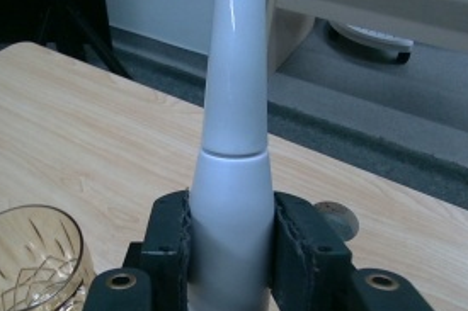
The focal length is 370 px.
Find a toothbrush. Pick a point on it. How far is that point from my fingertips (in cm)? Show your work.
Where the fingertips would meet: pixel (226, 220), depth ≈ 11.2 cm
Toothbrush: pixel (232, 199), depth ≈ 8.5 cm
Ahead = object depth - fingertip depth = 8.5 - 11.2 = -2.7 cm
Right of the fingertips ≈ -0.1 cm
Down from the fingertips ≈ -0.6 cm
Distance = √(ahead² + right² + down²) = √((-2.7)² + (-0.1)² + (-0.6)²) = 2.8 cm
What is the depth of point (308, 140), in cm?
129.9
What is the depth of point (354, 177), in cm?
39.7
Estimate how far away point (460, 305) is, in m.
0.303
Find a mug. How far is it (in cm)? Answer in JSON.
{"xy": [22, 267], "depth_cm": 26.1}
